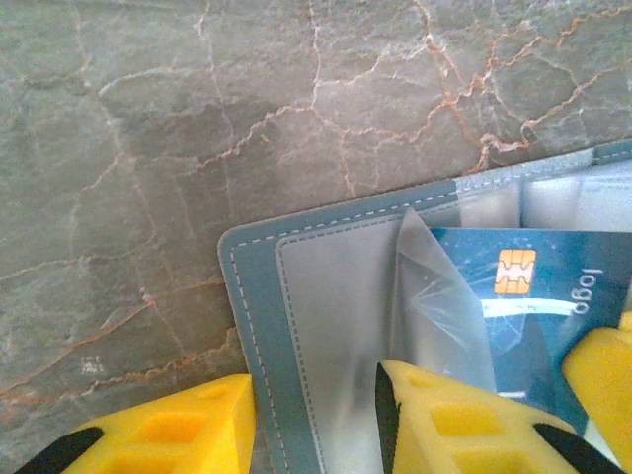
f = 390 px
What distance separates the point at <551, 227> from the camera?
9.9 centimetres
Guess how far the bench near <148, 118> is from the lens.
7.8 centimetres
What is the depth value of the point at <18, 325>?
8.0 centimetres
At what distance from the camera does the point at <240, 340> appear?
9.3 centimetres
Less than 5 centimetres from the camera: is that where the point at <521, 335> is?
No
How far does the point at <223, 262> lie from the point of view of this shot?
8.8 centimetres
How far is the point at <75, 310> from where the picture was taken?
8.2 centimetres
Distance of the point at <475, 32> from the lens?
9.1 centimetres
